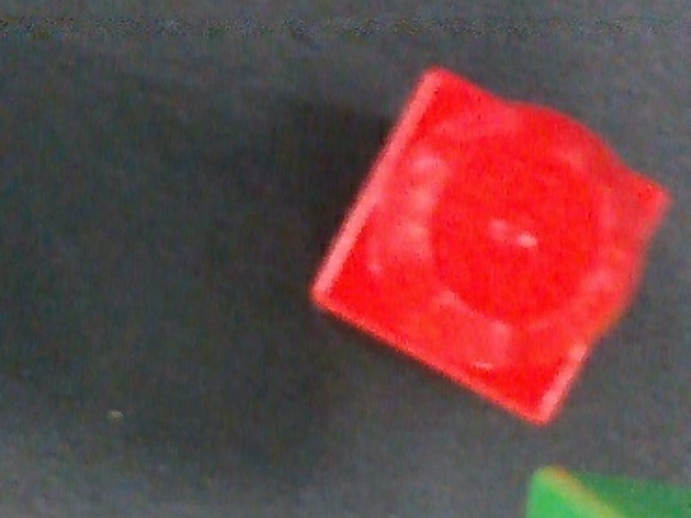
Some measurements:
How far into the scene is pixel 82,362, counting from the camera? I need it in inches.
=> 6.6 in, roughly.
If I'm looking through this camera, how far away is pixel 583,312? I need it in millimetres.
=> Around 114 mm.
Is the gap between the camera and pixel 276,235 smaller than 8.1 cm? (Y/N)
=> N
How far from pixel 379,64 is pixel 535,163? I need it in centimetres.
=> The distance is about 6.3 cm.
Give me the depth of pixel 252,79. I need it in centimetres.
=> Approximately 17.1 cm.
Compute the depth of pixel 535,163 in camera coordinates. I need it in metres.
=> 0.113 m from the camera.
